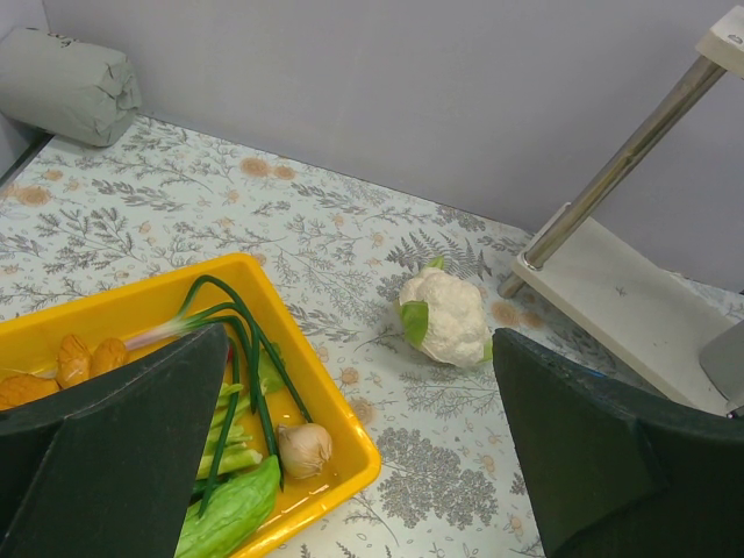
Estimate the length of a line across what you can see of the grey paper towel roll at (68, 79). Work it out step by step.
Actual size: about 10.5 cm
Edges: (54, 133), (78, 42)
Apparent size = sqrt((78 - 54)^2 + (133 - 42)^2) = 94 px
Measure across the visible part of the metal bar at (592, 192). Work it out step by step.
Actual size: about 26.1 cm
Edges: (527, 262), (713, 63)
Apparent size = sqrt((713 - 527)^2 + (262 - 63)^2) = 272 px
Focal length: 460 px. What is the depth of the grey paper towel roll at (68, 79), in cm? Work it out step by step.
Depth = focal length * actual size / apparent size = 460 * 10.5 / 94 = 51.4 cm
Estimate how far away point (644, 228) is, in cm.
71.3
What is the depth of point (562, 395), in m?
0.100
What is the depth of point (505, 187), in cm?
67.8
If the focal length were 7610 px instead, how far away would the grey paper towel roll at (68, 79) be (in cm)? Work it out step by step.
Depth = focal length * actual size / apparent size = 7610 * 10.5 / 94 = 850.1 cm
